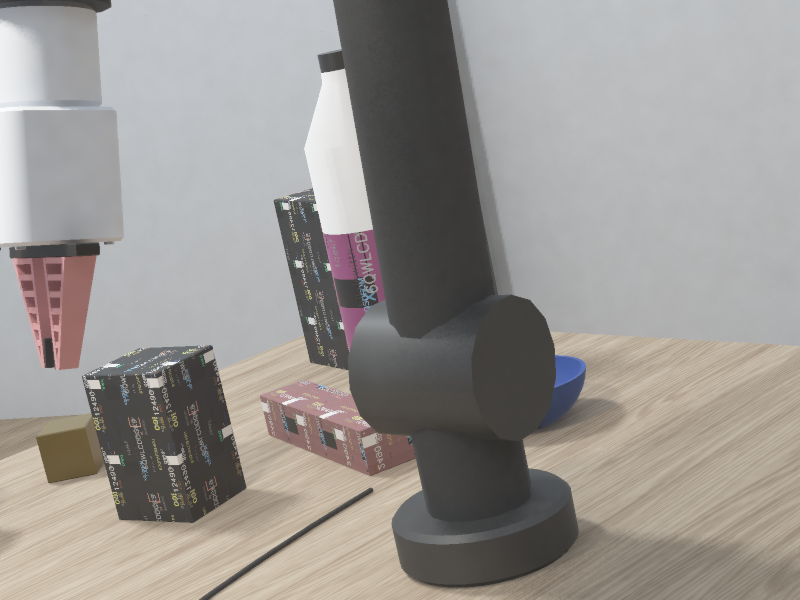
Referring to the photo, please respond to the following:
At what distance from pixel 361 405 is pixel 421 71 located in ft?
0.706

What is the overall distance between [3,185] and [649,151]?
11.480 feet

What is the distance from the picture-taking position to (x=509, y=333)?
94.2 centimetres

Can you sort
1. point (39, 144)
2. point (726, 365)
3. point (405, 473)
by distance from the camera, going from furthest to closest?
1. point (726, 365)
2. point (405, 473)
3. point (39, 144)

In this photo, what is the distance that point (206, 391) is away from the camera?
3.913 feet

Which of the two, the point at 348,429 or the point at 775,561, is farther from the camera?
the point at 348,429

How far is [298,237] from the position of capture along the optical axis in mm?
1519

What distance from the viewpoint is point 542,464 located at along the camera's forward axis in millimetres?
1141

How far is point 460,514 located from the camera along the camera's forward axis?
0.965m

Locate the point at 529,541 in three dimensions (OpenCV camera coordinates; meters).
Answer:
(0.080, 0.148, 0.946)

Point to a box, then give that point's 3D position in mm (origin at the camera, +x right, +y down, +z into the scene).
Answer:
(332, 428), at (-54, 103, 1230)

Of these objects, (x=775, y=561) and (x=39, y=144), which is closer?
(x=39, y=144)

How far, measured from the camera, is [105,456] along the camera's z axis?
1203mm

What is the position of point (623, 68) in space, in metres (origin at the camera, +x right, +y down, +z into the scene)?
(0.587, -0.609, 4.048)

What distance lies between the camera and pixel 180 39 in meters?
4.601

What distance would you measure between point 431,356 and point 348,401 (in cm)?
34.9

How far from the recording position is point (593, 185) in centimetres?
417.8

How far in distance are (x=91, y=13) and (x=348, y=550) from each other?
46.2 cm
